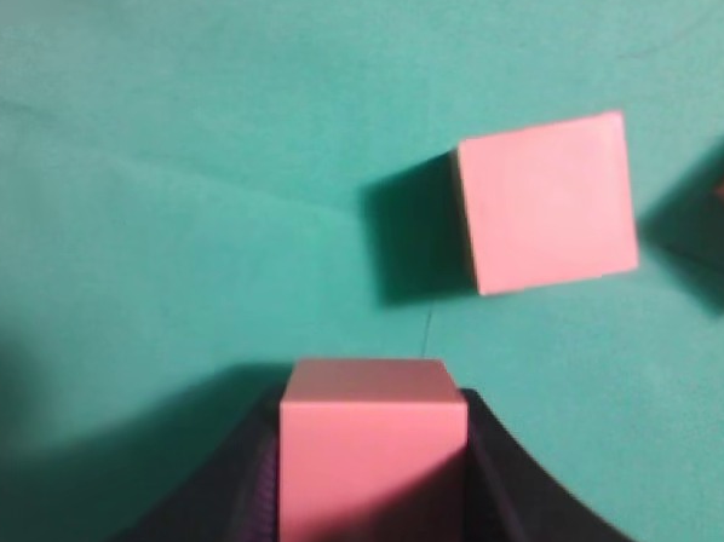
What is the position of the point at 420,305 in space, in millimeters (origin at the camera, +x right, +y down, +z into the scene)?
(15, 9, 148)

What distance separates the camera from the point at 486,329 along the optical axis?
148 mm

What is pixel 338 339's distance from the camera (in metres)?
0.151

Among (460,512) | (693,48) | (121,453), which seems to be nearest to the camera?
(460,512)

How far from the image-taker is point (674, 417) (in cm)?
14.7

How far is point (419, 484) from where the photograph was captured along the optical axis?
95mm

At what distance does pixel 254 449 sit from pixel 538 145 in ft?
0.240

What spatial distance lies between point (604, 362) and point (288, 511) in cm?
9.0

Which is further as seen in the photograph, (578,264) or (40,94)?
(40,94)

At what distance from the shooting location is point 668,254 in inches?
5.55

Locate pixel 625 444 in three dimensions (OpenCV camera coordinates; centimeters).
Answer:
(6.5, 4.3, 14.9)

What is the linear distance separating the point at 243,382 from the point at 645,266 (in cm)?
10.4

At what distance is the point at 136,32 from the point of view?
0.476 ft

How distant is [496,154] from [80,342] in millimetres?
117

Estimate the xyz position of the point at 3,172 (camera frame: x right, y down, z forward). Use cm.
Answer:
(-9.2, -2.5, 15.4)

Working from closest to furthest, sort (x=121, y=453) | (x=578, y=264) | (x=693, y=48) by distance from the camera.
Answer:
(x=578, y=264), (x=693, y=48), (x=121, y=453)

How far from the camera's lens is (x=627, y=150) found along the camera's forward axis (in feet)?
0.455

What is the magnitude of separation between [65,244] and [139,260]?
0.020 m

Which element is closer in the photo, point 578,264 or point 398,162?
point 578,264

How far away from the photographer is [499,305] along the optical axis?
14.7 centimetres

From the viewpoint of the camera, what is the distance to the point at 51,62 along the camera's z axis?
149 millimetres

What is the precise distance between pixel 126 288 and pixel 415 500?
97 mm

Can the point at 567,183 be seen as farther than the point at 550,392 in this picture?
No
